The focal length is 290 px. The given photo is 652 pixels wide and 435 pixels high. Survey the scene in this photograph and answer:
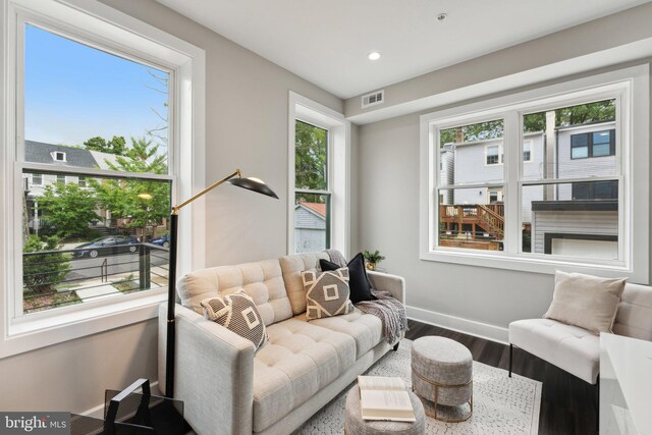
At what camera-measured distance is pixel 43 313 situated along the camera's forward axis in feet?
5.62

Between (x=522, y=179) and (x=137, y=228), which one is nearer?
(x=137, y=228)

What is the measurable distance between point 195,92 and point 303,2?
1.03m

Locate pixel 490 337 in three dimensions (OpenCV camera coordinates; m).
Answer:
(1.72, 1.26, 2.99)

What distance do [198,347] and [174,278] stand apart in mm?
407

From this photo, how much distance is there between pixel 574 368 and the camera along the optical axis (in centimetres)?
188

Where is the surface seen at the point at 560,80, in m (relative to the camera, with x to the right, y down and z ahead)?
(2.16, -1.26, 2.63)

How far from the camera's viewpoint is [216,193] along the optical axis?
2350 mm

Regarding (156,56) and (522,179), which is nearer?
(156,56)

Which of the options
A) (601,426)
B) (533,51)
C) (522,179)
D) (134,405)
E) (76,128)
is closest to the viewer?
(601,426)

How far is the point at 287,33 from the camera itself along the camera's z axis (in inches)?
93.0

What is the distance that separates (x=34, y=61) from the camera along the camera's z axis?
1688 millimetres

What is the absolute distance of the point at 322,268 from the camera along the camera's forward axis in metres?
2.73

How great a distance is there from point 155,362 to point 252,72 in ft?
8.20

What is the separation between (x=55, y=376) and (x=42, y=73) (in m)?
1.78

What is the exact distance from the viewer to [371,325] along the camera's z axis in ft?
7.39

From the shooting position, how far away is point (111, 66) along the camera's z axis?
200 centimetres

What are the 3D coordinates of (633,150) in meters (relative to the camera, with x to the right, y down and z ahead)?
(2.49, -0.55, 2.32)

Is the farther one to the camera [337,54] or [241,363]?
[337,54]

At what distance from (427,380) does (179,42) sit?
2929mm

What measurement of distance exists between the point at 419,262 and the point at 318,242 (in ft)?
4.22

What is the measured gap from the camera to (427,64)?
288 centimetres

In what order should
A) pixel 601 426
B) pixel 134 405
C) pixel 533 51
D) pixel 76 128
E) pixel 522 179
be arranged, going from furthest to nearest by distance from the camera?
pixel 522 179 → pixel 533 51 → pixel 76 128 → pixel 134 405 → pixel 601 426
